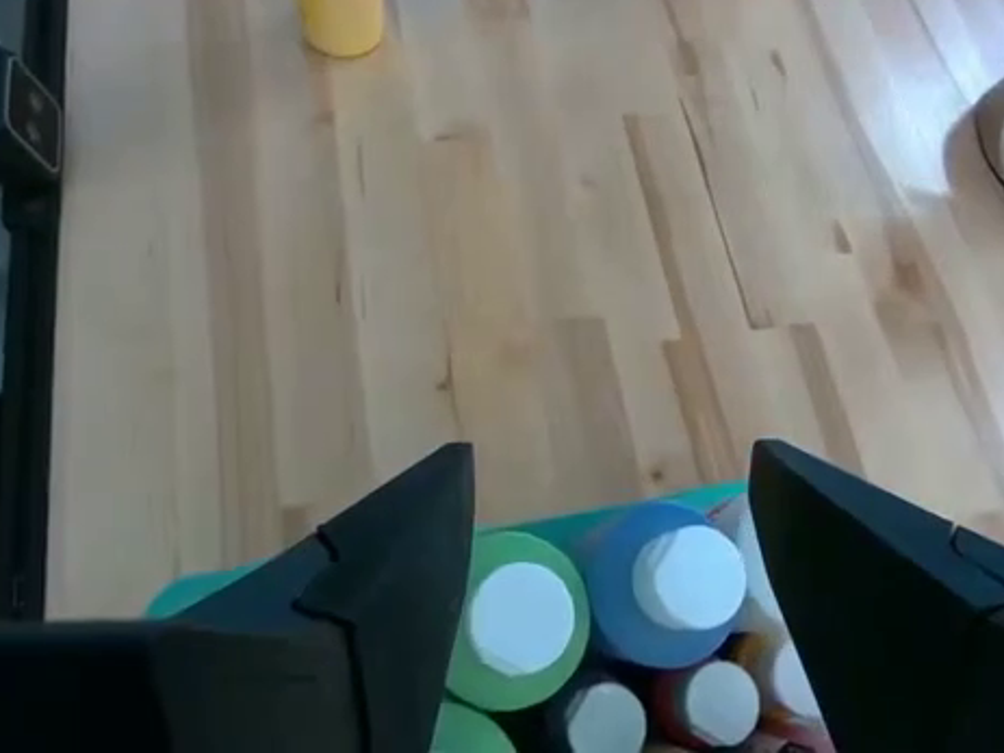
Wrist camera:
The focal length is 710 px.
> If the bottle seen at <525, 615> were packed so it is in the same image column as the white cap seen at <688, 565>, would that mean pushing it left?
No
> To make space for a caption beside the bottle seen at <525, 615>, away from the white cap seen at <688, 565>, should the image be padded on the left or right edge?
Left
